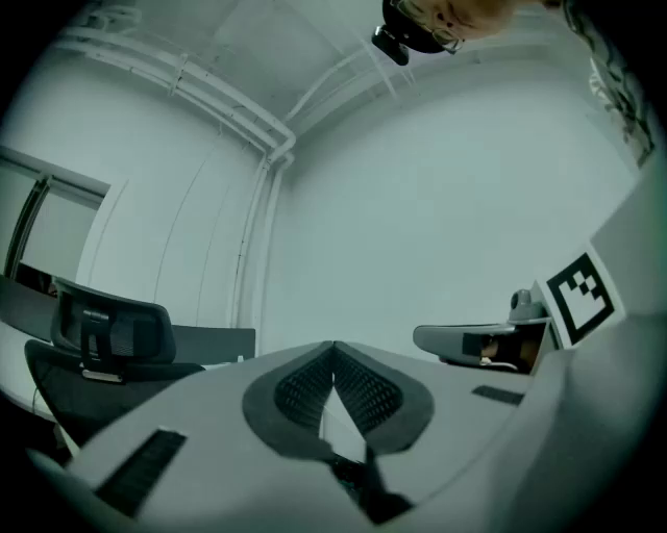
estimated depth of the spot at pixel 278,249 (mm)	1513
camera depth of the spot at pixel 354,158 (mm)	1251
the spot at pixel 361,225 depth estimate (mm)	1050
